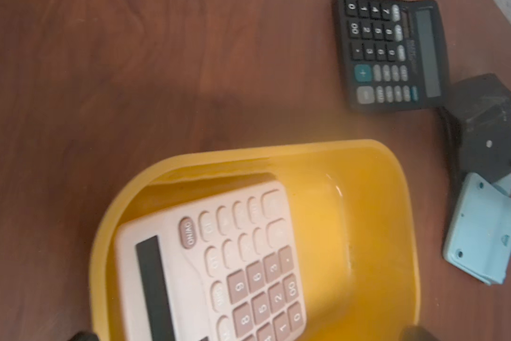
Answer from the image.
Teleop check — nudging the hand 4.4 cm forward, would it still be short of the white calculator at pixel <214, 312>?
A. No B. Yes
B
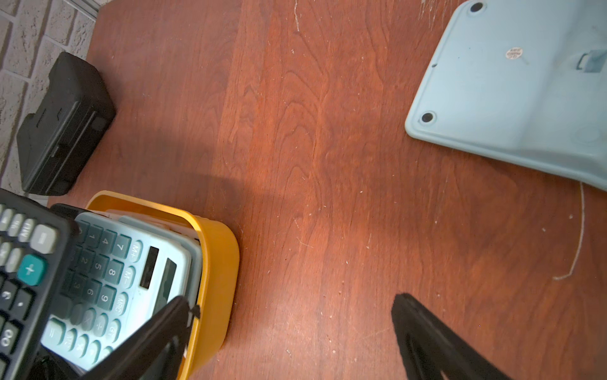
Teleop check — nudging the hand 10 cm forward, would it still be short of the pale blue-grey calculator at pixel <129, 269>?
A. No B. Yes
A
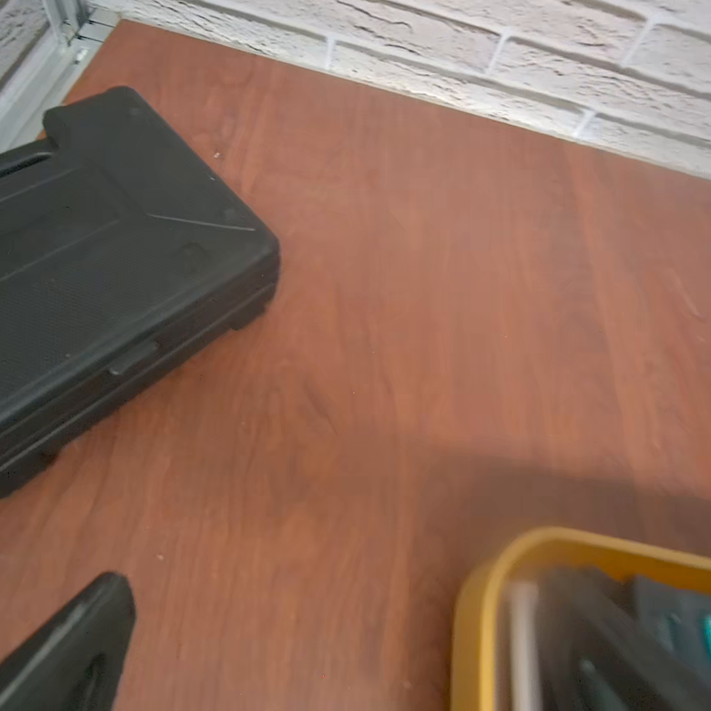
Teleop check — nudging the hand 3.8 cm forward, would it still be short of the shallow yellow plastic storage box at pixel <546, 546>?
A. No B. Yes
B
